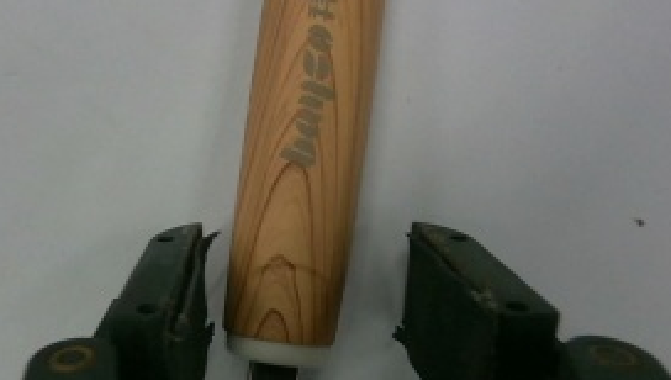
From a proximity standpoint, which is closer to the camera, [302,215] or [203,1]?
[302,215]

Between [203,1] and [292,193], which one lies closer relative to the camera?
[292,193]

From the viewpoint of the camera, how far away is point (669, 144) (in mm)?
125

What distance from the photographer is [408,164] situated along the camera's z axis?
123mm

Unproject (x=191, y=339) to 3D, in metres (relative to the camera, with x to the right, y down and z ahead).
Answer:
(-0.022, 0.023, 0.079)

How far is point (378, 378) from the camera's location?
119mm

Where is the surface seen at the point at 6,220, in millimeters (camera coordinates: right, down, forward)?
(-78, 7, 118)

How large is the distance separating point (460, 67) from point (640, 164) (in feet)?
0.143

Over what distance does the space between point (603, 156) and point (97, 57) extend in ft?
0.379

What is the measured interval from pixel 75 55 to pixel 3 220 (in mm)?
43

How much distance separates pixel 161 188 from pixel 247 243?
3.1 centimetres

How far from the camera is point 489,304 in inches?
2.83

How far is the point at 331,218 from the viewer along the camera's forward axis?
10.5 centimetres

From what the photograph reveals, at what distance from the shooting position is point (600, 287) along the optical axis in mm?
123

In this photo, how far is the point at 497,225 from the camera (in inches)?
4.84

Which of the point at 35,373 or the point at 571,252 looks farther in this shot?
the point at 571,252

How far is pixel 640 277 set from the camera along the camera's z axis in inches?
4.85

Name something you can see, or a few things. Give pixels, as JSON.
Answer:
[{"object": "wood-handled wire whisk", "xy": [309, 127]}]
